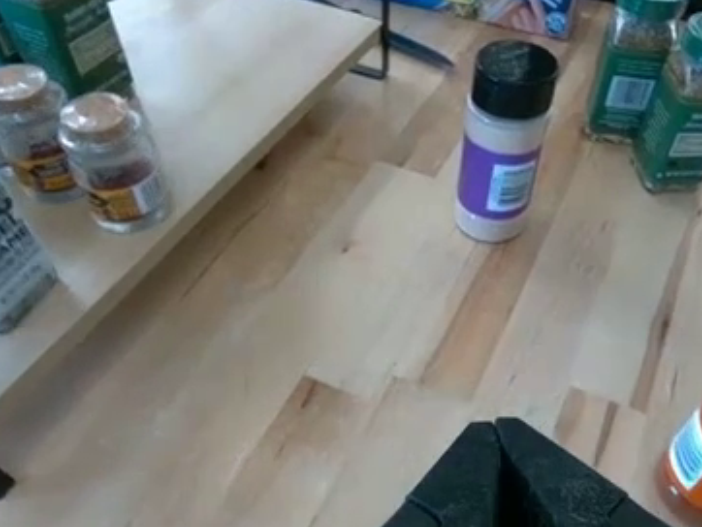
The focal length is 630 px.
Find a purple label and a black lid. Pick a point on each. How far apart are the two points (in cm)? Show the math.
Purple label: at (495, 173), depth: about 36.0 cm
Black lid: at (516, 64), depth: about 32.7 cm
Offset in the image plane: about 4.9 cm
Depth offset = 36.0 - 32.7 = 3.3 cm
Total distance = sqrt(offset in the image plane^2 + depth offset^2) = sqrt(4.9^2 + 3.3^2) = 5.9 cm
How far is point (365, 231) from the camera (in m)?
0.405
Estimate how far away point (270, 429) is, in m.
0.316
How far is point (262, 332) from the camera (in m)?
0.351
